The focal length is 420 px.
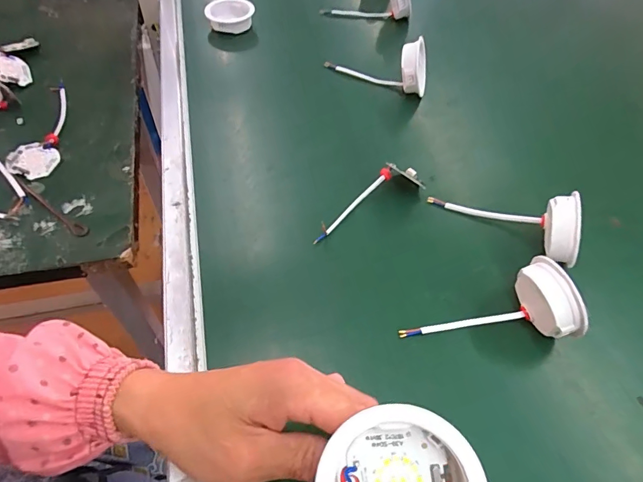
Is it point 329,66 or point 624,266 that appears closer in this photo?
point 624,266

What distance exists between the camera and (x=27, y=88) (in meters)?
0.56

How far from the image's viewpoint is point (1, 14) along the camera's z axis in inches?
26.30

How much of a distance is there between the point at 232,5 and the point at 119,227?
41.2 centimetres

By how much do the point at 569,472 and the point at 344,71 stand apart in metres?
0.53

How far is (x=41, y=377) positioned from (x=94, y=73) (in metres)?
0.52

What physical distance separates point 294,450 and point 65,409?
0.13m

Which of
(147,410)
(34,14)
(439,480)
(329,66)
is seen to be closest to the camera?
(439,480)

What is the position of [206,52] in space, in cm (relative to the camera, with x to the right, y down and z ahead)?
(-17.2, -28.4, 62.8)

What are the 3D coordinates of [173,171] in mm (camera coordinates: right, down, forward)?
(-164, -77, 462)

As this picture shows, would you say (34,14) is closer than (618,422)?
No

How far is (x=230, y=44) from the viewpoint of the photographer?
0.64 metres

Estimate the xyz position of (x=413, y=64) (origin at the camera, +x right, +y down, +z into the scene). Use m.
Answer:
(0.117, -0.226, 0.533)

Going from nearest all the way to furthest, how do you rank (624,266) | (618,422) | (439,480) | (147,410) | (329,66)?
(439,480) < (147,410) < (618,422) < (624,266) < (329,66)

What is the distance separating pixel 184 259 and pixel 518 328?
12.47 inches

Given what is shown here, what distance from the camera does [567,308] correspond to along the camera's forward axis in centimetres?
34.2

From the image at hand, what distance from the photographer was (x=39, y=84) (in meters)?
0.57

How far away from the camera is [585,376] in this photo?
0.36 meters

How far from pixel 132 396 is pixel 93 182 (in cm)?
33.4

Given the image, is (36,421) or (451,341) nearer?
(36,421)

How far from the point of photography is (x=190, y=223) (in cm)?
42.8

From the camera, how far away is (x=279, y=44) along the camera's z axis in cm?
64.4

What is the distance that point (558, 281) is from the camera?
350 mm
